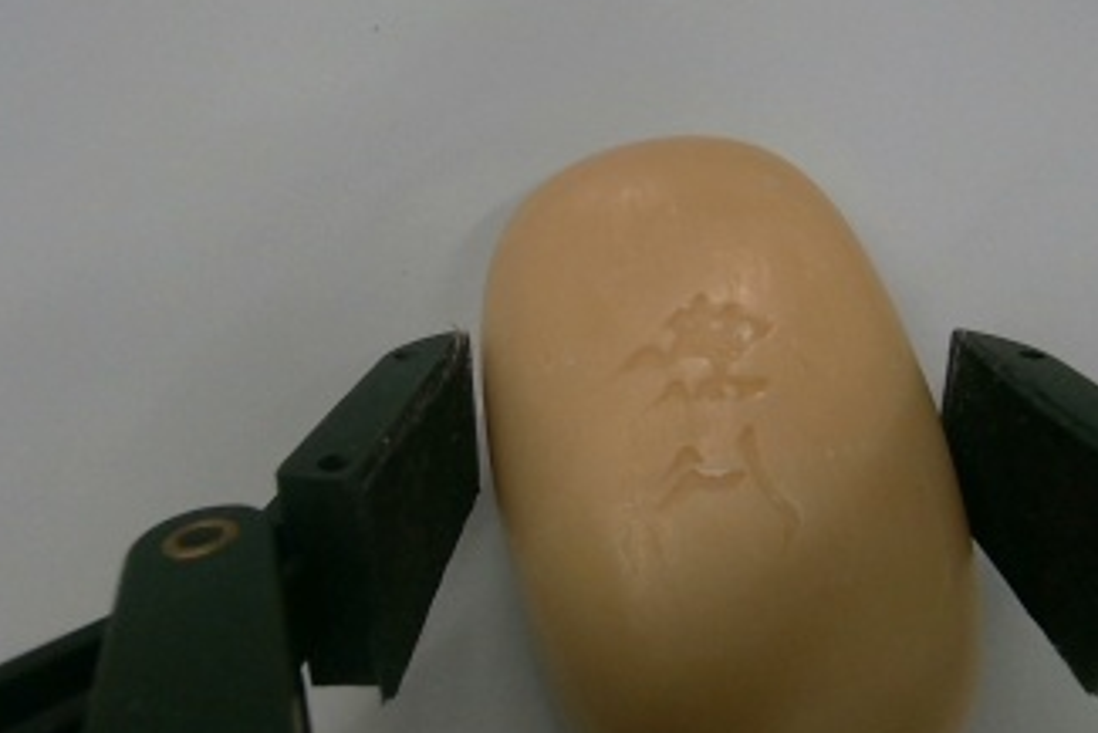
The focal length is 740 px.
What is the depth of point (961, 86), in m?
0.13
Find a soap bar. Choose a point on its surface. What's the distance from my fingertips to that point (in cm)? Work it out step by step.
Where the fingertips would meet: at (694, 386), depth ≈ 11.4 cm
Soap bar: at (728, 498), depth ≈ 7.5 cm
Ahead = object depth − fingertip depth = 7.5 − 11.4 = -3.9 cm
Right of the fingertips ≈ 0.0 cm
Down from the fingertips ≈ 0.9 cm
Distance = √(ahead² + right² + down²) = √((-3.9)² + 0.0² + 0.9²) = 4.0 cm
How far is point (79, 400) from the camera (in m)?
0.12
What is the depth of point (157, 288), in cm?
12.4
